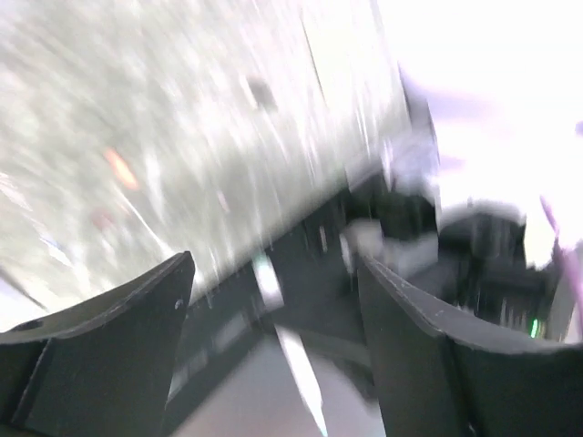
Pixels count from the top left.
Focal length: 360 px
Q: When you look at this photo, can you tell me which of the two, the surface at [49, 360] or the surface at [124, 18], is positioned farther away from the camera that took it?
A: surface at [124, 18]
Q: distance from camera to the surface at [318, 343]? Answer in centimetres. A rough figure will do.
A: 24
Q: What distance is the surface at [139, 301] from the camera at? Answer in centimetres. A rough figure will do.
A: 10
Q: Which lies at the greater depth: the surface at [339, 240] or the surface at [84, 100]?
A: surface at [339, 240]
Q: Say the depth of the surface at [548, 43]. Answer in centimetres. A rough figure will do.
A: 52
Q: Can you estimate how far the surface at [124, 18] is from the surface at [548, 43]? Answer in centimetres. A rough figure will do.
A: 57
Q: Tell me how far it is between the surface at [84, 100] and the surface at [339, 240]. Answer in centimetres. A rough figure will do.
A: 38
